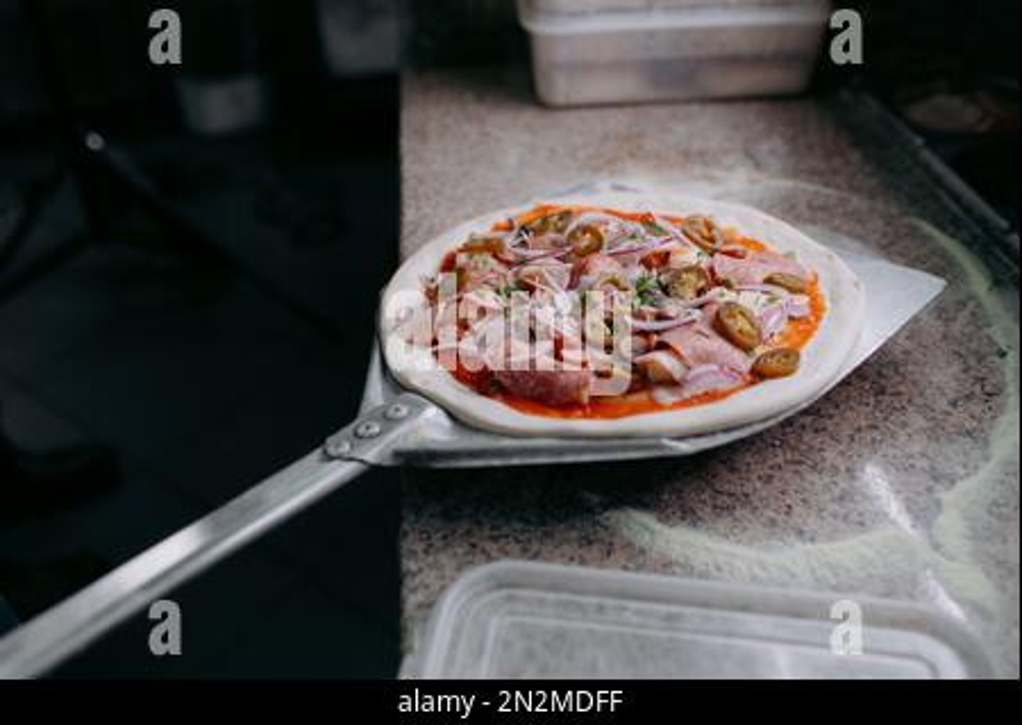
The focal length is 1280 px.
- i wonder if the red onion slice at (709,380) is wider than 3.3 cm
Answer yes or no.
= no
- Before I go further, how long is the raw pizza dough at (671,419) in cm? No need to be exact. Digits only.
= 31
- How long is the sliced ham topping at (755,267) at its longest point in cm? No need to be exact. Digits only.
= 7
